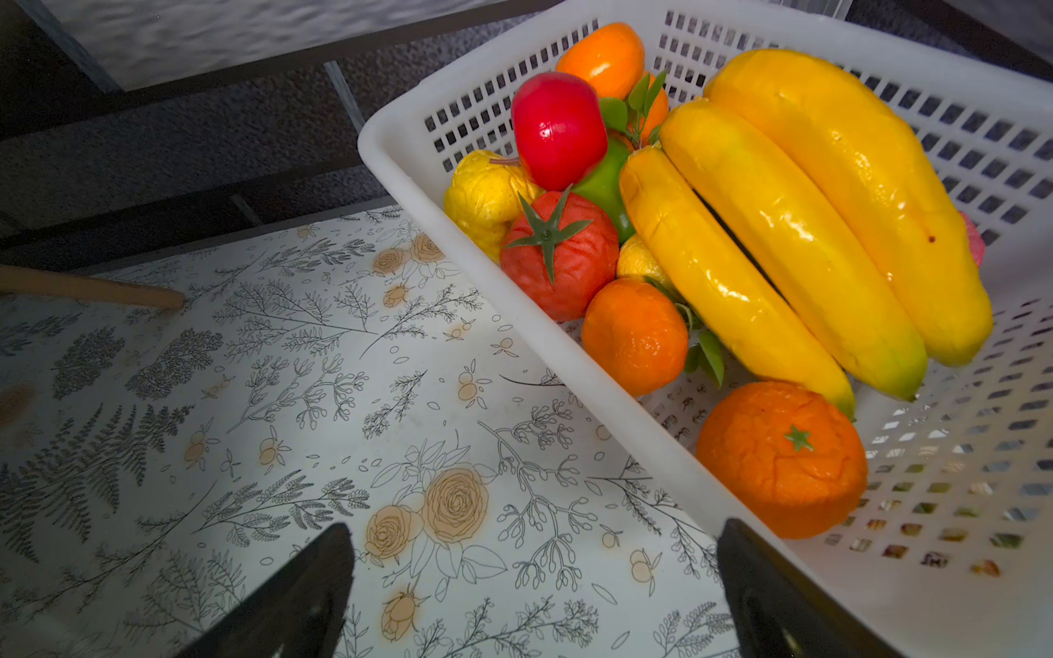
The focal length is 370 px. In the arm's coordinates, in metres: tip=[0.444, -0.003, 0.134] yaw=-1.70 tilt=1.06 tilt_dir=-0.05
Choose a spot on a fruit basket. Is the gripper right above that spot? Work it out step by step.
Fruit basket: pixel (934, 563)
Going straight down, the gripper lands at: (563, 569)
Error right in the picture ≈ 0.120 m
Error up in the picture ≈ -0.003 m
Picture right, in the arm's axes = (cos(yaw), sin(yaw)) = (cos(-1.70), sin(-1.70)) = (-0.129, -0.992)
Picture up, in the arm's axes = (-sin(yaw), cos(yaw)) = (0.992, -0.129)
Move = error right · picture right + error up · picture up = 0.120 · (-0.129, -0.992) + (-0.003) · (0.992, -0.129) = (-0.018, -0.119) m
Target = tip + move = (0.444, -0.003) + (-0.018, -0.119) = (0.426, -0.122) m
Distance to move = √((-0.018)² + (-0.119)²) = 0.120 m
Lined up (within 0.02 m)? 0.120 ≥ 0.02, so no
